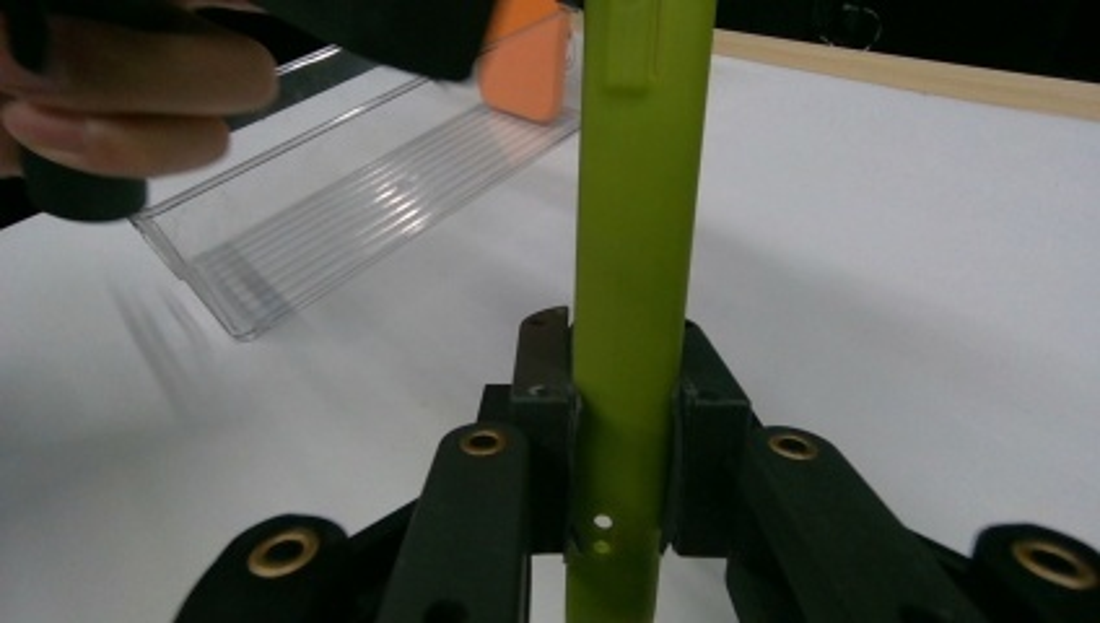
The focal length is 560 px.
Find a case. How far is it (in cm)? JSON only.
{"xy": [642, 234], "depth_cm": 7.0}
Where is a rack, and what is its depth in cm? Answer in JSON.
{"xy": [351, 195], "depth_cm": 34.2}
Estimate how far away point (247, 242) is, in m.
0.323
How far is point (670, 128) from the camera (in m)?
0.066
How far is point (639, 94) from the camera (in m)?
0.065
